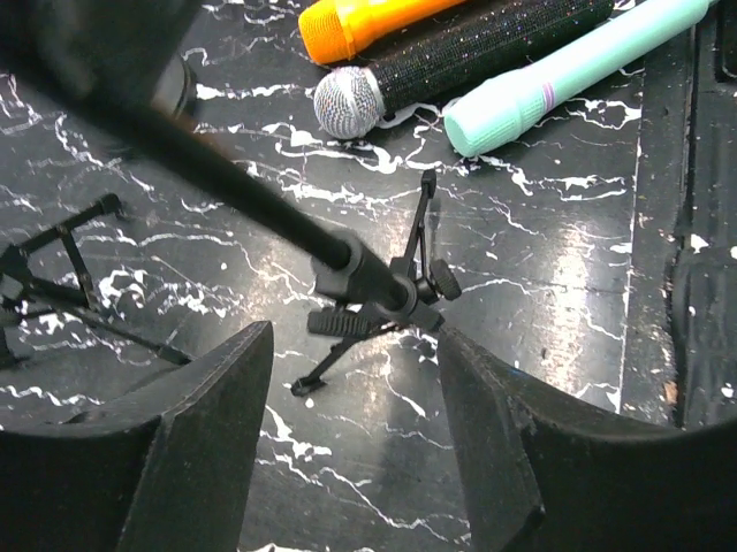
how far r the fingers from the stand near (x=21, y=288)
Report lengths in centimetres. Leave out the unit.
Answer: 23.9
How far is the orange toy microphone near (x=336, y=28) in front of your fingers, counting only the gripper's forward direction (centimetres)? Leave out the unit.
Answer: 28.8
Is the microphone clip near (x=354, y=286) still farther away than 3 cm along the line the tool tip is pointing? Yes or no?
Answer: no
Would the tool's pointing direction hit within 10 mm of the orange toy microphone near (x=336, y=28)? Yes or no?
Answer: no
